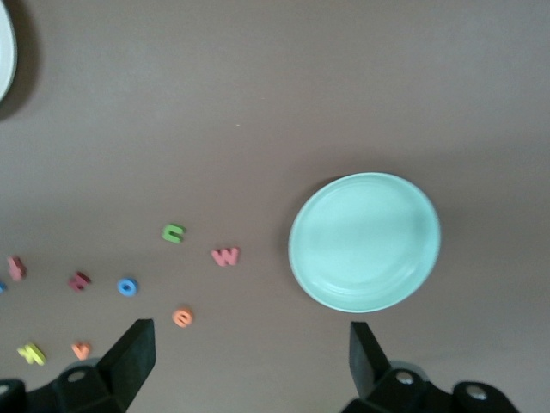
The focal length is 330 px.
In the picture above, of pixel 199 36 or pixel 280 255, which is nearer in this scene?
pixel 199 36

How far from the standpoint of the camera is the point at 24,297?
48.6cm

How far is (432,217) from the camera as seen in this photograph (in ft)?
1.401

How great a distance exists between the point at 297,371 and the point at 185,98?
43.4 centimetres

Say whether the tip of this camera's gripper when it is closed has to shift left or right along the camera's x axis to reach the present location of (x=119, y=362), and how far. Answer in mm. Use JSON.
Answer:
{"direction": "left", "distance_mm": 45}

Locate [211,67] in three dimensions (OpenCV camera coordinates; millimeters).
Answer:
(-78, -169, 398)

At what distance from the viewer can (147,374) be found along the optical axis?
139 millimetres

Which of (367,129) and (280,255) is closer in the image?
(367,129)

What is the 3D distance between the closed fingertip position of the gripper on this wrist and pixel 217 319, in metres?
0.359

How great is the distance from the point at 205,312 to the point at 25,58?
0.400 m

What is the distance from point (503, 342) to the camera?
50.5cm

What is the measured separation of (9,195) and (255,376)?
44.0 centimetres

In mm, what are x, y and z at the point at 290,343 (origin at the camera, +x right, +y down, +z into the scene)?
(20, 208, 509)

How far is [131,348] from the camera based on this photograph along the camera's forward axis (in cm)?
12.5

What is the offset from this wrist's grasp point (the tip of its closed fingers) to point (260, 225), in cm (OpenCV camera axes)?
(-1.1, -3.5, 29.1)

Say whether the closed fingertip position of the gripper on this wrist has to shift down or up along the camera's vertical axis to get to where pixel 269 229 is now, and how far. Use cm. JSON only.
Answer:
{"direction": "up", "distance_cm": 3.0}

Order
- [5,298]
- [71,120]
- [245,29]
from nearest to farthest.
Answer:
[245,29] < [71,120] < [5,298]

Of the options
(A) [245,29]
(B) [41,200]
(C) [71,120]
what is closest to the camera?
(A) [245,29]

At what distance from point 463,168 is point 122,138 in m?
0.443

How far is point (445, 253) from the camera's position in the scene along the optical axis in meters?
0.464

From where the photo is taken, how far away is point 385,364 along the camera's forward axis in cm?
11.5

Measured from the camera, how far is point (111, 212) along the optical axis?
450 mm

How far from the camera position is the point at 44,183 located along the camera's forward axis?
0.439 metres

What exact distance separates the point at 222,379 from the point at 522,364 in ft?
1.552

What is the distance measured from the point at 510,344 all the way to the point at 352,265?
0.287 m

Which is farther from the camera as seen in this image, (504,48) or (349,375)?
(349,375)

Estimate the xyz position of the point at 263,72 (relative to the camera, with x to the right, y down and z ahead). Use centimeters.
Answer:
(-1.7, -16.3, 40.0)
